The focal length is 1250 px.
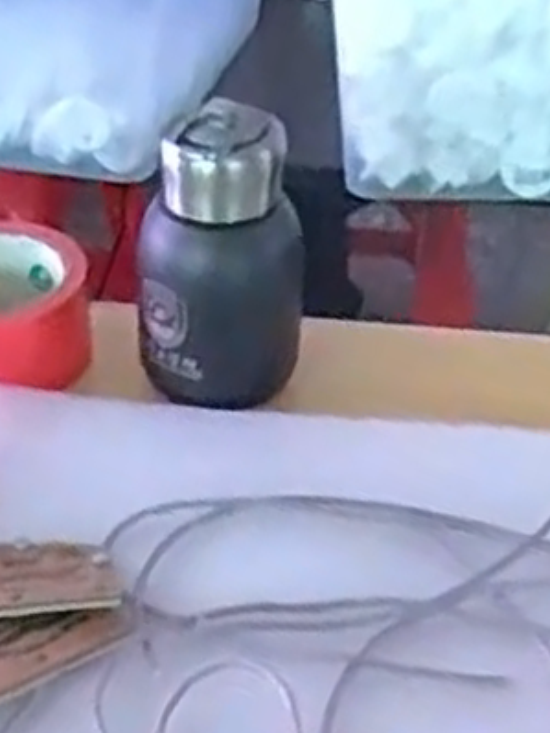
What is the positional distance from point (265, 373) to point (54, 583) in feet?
0.530

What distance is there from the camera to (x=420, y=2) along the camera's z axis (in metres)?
0.617

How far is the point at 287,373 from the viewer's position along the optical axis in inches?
23.48

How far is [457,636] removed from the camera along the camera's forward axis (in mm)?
451

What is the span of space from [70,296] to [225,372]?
8.8cm

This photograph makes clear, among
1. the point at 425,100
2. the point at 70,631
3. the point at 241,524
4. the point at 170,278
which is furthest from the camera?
the point at 425,100

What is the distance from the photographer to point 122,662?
1.427ft

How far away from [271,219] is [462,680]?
0.217 m

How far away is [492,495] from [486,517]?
1.8 cm

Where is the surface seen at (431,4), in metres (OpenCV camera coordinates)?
(0.072, -0.169, 0.618)

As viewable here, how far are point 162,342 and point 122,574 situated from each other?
0.126 metres

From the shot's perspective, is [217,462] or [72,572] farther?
[217,462]

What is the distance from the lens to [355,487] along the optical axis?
1.710ft

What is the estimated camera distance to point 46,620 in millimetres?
445

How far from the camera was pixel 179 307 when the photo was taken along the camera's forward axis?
0.554 meters

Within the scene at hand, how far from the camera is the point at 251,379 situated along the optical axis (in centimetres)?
57.0

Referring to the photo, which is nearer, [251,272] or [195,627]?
[195,627]

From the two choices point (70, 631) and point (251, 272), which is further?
point (251, 272)

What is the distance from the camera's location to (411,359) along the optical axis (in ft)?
2.013

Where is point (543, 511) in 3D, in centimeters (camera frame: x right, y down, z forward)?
(10.6, 5.8, 50.3)

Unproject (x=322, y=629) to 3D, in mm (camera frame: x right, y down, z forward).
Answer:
(18, 96, 453)

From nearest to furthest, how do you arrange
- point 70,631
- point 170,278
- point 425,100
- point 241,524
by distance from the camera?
point 70,631
point 241,524
point 170,278
point 425,100

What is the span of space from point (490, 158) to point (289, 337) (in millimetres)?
172
